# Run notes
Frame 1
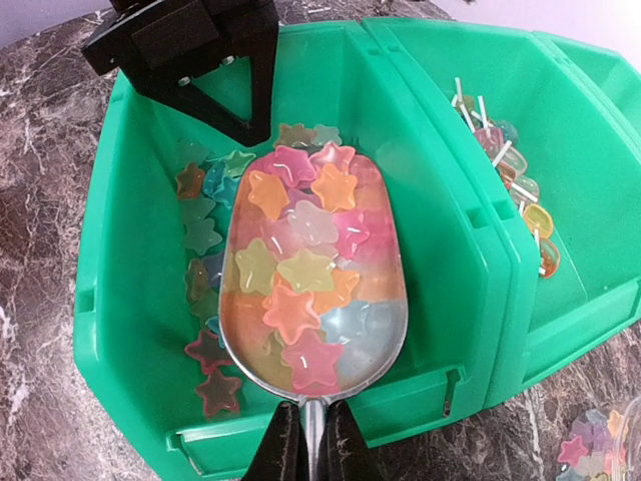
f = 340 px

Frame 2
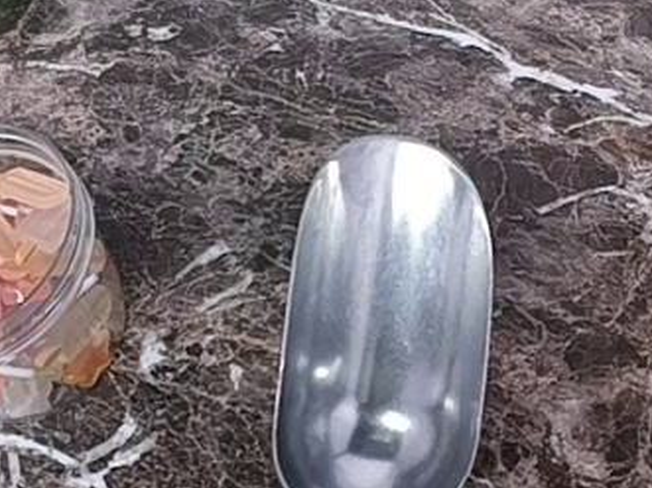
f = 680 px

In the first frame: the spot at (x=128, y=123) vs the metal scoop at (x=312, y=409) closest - The metal scoop at (x=312, y=409)
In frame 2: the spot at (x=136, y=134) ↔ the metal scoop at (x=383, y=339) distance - 0.153 m
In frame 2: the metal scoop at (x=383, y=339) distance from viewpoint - 0.182 m
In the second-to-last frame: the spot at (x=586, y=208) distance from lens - 0.152 m
